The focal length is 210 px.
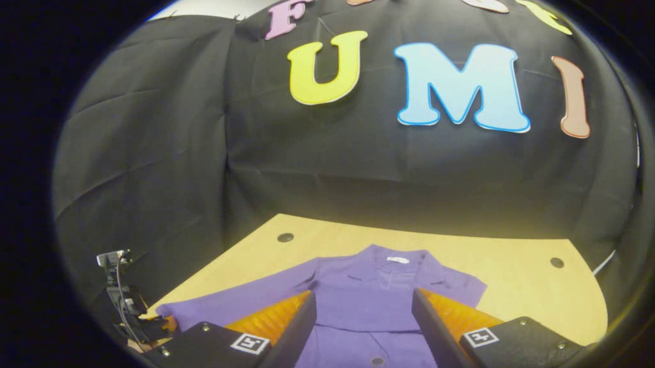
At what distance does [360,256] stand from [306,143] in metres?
0.449

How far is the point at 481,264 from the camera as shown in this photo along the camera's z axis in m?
0.363

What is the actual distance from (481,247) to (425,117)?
1.445 feet

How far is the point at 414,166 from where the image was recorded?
0.529 meters

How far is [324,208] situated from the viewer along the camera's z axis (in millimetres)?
726

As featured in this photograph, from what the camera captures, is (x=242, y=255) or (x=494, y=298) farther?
(x=242, y=255)

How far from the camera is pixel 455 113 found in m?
0.426

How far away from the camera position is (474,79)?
14.37 inches

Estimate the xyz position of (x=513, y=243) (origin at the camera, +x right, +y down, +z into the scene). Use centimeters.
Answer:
(53.8, 18.7, 39.5)

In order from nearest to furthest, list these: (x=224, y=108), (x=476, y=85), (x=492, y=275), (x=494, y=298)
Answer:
1. (x=494, y=298)
2. (x=492, y=275)
3. (x=476, y=85)
4. (x=224, y=108)

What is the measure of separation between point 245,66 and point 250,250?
2.948 ft

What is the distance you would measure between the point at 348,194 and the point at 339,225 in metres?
0.124

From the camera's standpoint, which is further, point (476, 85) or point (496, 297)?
point (476, 85)

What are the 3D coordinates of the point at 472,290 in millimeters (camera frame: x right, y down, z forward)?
(285, 243, 287)

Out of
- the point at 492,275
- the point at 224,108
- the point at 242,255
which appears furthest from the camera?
the point at 224,108

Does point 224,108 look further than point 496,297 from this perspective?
Yes

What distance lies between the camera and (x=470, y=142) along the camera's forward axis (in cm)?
42.7

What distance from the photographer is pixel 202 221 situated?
936mm

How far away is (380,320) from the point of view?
0.914 ft

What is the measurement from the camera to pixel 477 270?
13.73 inches

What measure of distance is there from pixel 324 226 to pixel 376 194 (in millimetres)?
217

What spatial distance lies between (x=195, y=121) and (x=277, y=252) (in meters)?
0.844

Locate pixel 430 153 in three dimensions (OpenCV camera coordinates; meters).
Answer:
(0.271, -0.097, 0.495)
